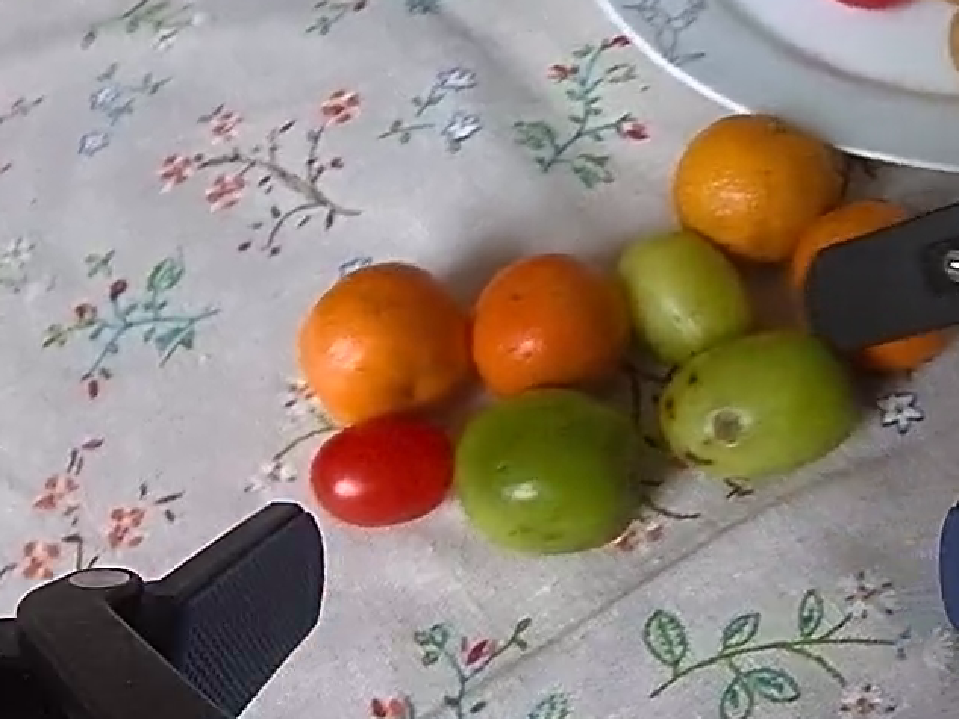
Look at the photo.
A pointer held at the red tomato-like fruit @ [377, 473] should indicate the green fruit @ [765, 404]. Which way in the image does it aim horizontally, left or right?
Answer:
right
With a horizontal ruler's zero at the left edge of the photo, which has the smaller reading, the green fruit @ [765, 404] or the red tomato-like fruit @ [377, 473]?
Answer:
the red tomato-like fruit
